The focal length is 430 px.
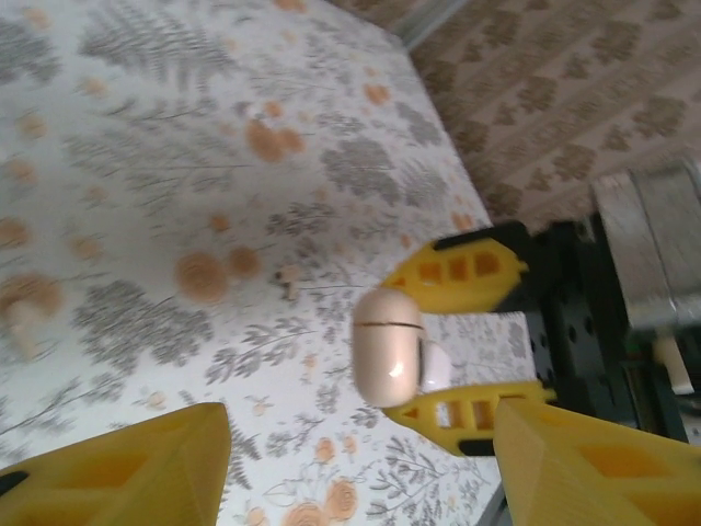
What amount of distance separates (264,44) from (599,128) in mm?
563

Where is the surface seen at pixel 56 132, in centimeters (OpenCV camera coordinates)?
(-19.9, -8.8, 28.2)

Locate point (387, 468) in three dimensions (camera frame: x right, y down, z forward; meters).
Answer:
(0.029, 0.177, 0.368)

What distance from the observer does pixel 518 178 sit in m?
0.804

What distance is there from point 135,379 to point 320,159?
1.016 feet

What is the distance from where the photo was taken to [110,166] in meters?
0.299

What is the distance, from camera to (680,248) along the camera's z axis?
0.323 feet

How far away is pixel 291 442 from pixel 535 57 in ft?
2.501

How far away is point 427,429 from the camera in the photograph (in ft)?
0.536

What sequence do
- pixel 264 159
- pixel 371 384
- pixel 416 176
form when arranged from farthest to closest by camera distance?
1. pixel 416 176
2. pixel 264 159
3. pixel 371 384

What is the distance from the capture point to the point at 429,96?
2.911ft

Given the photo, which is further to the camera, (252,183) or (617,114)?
(617,114)

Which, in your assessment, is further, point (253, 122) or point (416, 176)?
point (416, 176)

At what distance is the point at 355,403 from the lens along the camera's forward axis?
14.67 inches

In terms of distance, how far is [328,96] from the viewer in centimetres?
55.1

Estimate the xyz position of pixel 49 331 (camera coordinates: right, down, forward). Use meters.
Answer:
(-0.169, 0.038, 0.235)

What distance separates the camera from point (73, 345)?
0.788 ft

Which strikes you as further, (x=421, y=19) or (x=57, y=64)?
(x=421, y=19)

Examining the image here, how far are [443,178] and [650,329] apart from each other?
0.631 meters

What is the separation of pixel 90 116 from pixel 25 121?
1.64 inches

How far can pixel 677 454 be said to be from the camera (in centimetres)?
6.8

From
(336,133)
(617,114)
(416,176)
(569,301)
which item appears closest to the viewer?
(569,301)

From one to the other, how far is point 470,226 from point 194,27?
19.16 inches
